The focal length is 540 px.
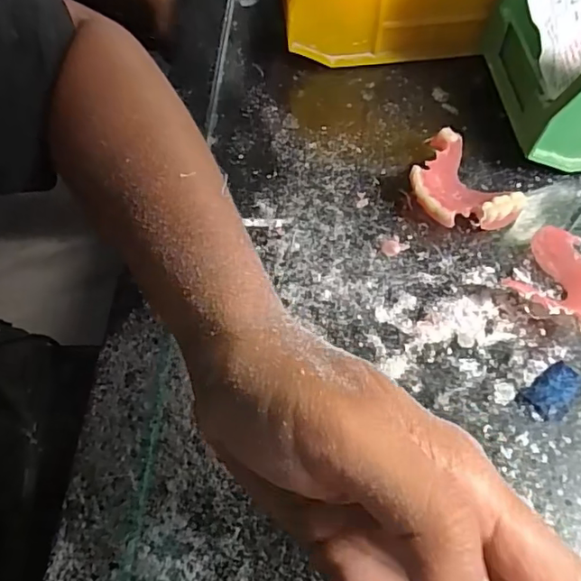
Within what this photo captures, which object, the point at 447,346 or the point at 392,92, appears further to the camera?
the point at 392,92

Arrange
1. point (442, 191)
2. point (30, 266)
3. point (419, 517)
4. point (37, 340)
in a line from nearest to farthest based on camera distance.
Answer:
point (419, 517)
point (442, 191)
point (37, 340)
point (30, 266)

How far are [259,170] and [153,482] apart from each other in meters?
0.172

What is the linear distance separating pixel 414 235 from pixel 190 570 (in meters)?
0.184

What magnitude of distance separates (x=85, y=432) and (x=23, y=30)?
18.2cm

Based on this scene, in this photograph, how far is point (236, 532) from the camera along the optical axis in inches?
8.45

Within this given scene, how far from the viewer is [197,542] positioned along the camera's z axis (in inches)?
8.39

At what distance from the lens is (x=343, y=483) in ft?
0.428

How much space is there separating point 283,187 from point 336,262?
0.057 meters

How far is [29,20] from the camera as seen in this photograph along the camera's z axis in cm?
24.0

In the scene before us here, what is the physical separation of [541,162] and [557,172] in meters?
0.013

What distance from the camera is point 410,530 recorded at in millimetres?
124

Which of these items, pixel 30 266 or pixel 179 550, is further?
pixel 30 266

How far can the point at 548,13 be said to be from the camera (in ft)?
0.888

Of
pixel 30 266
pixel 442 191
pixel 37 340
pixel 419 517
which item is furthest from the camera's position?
pixel 30 266

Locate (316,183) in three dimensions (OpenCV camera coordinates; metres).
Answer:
(0.014, -0.060, 0.298)

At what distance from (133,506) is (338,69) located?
27.6 cm

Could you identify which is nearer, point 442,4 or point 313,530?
point 313,530

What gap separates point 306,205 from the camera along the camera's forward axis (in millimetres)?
292

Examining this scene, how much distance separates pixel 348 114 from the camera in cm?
32.5

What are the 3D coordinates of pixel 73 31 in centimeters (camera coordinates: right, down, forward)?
(-10.7, -12.8, 26.0)

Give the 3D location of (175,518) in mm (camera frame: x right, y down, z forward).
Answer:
(-46, 91, 217)

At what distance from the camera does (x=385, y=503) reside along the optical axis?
126 mm
